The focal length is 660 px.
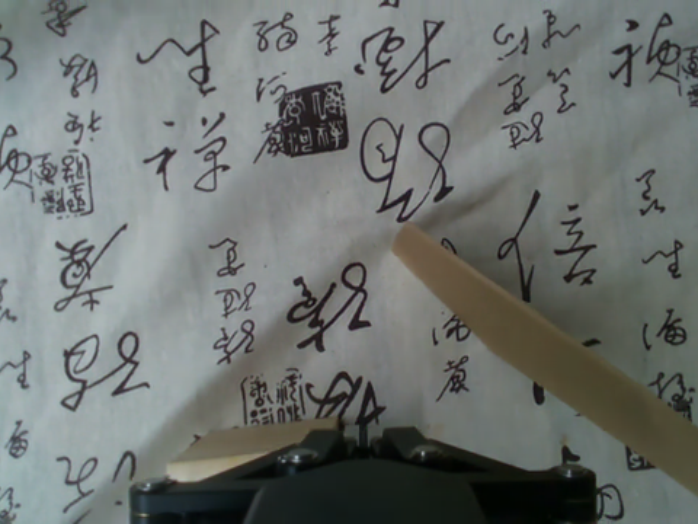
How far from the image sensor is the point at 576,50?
11.62 inches

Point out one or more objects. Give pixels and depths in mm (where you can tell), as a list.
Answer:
- prop leg (562, 363)
- cube (220, 454): 259 mm

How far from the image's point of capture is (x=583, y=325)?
0.29 meters

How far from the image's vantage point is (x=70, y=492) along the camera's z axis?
0.974 ft

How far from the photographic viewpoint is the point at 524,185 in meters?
0.29

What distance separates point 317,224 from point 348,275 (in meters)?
0.03

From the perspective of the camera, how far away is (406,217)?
11.67 inches

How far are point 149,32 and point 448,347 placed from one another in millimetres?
199

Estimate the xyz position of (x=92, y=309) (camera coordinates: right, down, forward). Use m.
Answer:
(-0.115, 0.021, 0.302)

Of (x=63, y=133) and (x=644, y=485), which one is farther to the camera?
(x=63, y=133)

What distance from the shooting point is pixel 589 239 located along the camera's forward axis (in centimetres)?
29.3

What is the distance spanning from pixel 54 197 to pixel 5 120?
0.04 m

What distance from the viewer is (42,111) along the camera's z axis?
308 mm

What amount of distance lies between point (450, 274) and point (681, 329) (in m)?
0.11

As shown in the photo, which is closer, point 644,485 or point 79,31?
point 644,485

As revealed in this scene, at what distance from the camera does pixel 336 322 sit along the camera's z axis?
296mm

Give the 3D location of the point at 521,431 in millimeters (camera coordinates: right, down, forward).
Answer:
(76, 75, 289)
